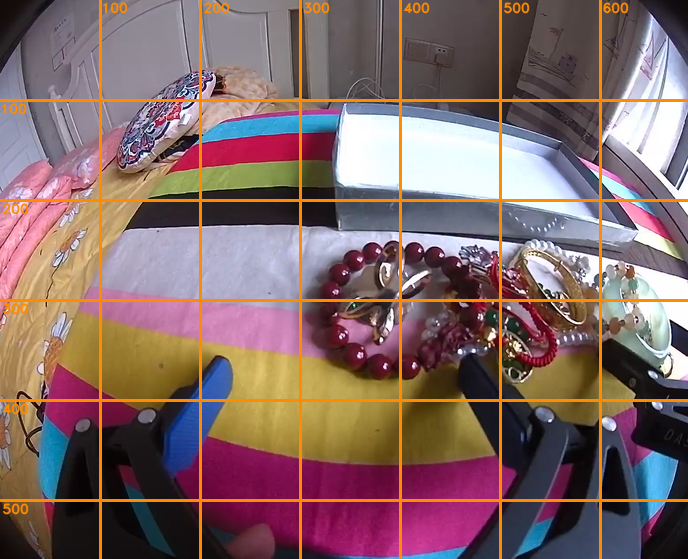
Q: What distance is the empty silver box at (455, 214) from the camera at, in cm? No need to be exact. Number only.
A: 16
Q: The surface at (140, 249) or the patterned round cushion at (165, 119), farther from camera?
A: patterned round cushion at (165, 119)
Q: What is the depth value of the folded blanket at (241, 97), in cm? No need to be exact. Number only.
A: 63
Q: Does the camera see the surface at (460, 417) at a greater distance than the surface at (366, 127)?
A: no
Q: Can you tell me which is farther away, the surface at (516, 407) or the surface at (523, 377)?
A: surface at (523, 377)
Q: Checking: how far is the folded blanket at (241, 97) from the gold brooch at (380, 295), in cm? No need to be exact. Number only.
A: 82
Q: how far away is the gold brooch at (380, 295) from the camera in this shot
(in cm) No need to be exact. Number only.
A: 13
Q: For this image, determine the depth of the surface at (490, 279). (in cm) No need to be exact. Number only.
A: 13
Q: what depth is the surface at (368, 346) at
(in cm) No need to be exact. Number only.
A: 12
